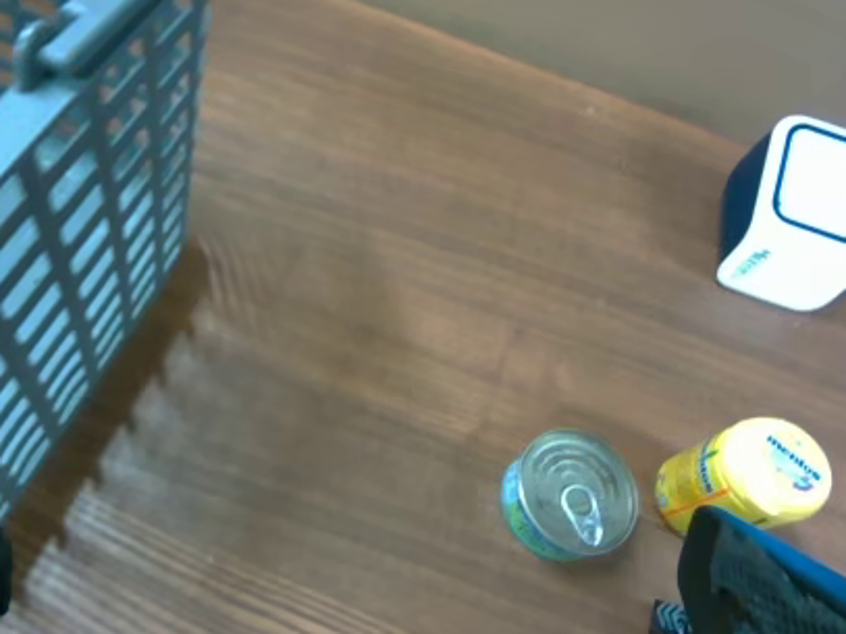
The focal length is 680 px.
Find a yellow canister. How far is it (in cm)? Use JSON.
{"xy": [753, 472], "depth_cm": 36.1}
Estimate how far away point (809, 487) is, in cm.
35.9
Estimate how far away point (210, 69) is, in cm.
57.5
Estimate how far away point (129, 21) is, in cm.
19.4
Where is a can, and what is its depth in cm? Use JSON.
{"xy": [568, 483], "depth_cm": 40.6}
